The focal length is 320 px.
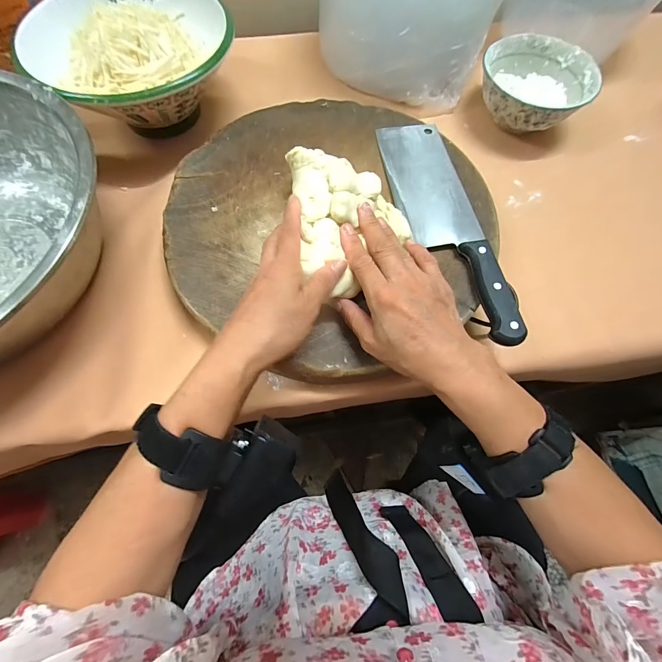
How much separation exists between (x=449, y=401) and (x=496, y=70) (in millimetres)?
496

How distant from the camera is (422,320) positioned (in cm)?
24.2

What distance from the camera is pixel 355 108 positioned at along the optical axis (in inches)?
16.22

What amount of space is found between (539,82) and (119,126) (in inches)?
23.19

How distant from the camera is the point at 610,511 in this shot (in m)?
0.216

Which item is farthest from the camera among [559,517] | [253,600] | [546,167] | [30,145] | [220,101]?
[220,101]

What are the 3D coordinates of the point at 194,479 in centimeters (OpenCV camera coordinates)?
(-8.9, 9.7, 21.1)

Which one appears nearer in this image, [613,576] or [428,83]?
[613,576]

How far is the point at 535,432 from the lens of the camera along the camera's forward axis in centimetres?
23.0

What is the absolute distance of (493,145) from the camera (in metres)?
0.451

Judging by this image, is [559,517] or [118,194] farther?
[118,194]

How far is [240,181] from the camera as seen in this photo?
1.205 ft

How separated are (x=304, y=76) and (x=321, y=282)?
0.431 meters

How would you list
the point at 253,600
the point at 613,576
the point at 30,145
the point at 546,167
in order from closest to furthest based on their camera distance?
the point at 613,576
the point at 253,600
the point at 30,145
the point at 546,167

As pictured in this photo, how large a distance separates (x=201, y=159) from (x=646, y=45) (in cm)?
84.6

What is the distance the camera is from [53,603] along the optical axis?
0.175m

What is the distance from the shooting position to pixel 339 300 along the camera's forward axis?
28.9 cm

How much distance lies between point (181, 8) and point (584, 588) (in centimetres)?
73.0

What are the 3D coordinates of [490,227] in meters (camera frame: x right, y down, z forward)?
(0.175, -0.114, 0.354)

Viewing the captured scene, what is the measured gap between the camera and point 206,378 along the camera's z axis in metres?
0.215

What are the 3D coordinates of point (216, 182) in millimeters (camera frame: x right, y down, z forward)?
(-129, -167, 364)

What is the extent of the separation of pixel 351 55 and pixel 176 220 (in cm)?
35.3

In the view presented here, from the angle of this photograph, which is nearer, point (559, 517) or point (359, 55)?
point (559, 517)
